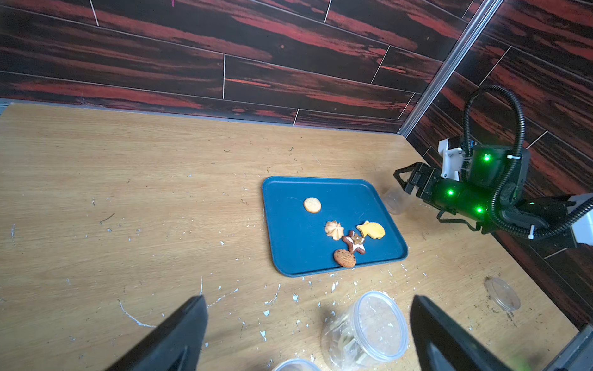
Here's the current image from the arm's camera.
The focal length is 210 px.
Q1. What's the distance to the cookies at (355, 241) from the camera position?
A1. 16.6 in

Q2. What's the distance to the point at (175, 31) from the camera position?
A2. 17.3 in

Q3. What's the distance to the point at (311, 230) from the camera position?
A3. 17.0 in

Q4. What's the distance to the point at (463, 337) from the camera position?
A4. 2.7 in

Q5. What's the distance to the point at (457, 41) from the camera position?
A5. 27.0 in

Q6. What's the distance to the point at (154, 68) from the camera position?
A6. 18.7 in

